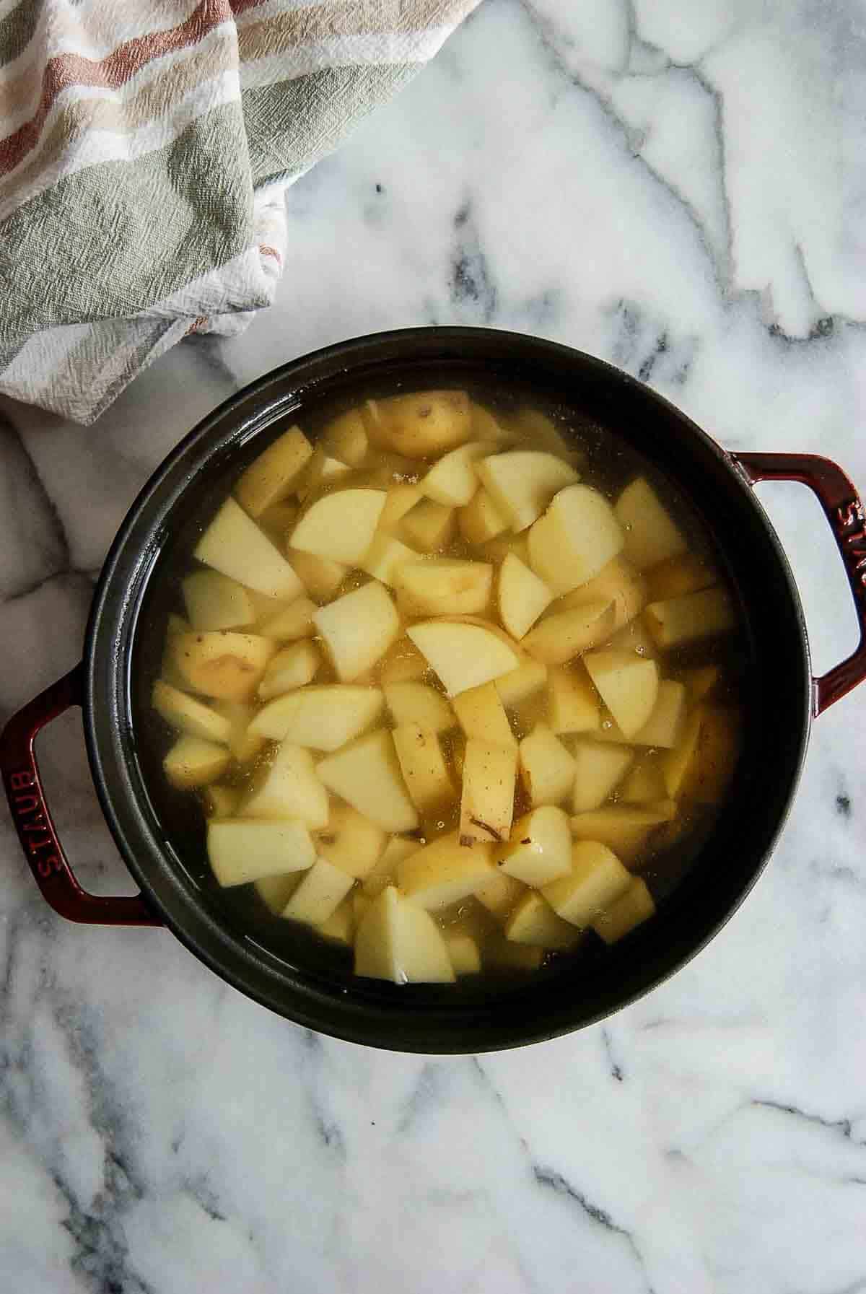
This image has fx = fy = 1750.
What's the minimum gripper opening that fits around the enamel pot interior? No need to be exact.

25 centimeters

How long is the diced potato at pixel (x=320, y=716) in reality? No need to be exact.

5 centimeters

How far away does the diced potato at pixel (x=320, y=716) sit from the point where this was shot? No need to be exact.

59 centimeters

